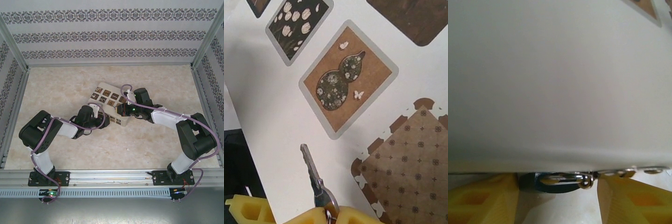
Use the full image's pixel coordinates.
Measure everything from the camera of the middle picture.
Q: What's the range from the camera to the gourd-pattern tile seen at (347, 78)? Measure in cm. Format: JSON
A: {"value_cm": 10.9}
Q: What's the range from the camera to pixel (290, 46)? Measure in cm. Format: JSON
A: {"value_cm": 13.7}
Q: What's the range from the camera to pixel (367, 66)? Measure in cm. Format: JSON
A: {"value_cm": 10.6}
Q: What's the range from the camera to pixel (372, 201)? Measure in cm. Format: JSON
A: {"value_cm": 9.3}
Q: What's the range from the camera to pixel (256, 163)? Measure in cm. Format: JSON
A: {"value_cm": 13.7}
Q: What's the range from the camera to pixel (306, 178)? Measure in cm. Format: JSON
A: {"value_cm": 10.9}
